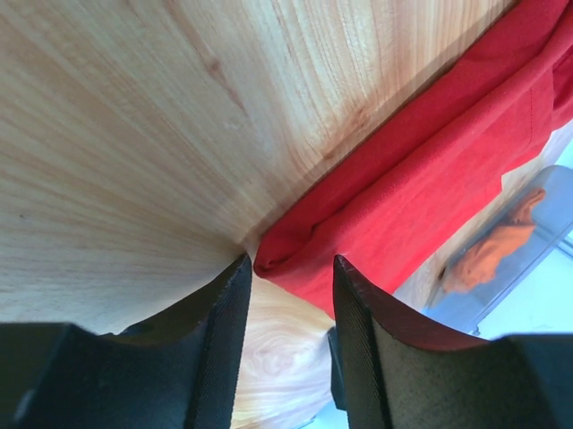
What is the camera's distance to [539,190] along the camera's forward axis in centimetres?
56.1

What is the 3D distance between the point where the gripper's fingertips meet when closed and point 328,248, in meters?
0.018

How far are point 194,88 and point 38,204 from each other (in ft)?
0.142

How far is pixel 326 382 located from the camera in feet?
1.804

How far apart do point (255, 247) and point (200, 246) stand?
3.0cm

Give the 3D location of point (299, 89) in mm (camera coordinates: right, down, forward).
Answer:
(2, -38, 105)

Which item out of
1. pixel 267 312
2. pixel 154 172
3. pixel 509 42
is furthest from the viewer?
pixel 267 312

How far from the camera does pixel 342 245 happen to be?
0.506ft

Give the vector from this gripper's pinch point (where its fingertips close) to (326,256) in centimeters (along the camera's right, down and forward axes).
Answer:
(1.6, -0.3, 0.4)

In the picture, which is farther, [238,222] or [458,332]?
[238,222]

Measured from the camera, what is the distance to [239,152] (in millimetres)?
106

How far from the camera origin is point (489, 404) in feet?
0.117

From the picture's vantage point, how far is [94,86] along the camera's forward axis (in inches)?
2.69

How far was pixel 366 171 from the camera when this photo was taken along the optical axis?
0.146 m

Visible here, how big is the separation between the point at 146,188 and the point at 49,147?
25 millimetres

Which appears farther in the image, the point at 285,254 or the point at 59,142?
the point at 285,254

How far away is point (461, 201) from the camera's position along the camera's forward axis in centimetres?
26.6

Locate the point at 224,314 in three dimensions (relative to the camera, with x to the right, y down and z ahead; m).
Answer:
(-0.018, 0.026, 0.093)

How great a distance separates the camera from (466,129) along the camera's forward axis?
147 mm

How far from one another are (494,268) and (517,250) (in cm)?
4.4

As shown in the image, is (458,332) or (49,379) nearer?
(49,379)

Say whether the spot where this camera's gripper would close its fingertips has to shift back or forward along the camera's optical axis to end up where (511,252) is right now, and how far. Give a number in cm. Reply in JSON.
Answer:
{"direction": "forward", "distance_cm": 40.1}

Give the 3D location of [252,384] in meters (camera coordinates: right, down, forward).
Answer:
(-0.033, 0.136, 0.282)

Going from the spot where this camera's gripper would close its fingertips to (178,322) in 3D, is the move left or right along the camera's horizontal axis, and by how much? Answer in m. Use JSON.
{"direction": "left", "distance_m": 0.025}

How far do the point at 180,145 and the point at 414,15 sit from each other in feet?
0.295

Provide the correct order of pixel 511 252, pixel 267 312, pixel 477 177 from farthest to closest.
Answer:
pixel 511 252
pixel 477 177
pixel 267 312

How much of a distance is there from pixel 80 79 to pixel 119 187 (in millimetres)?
28
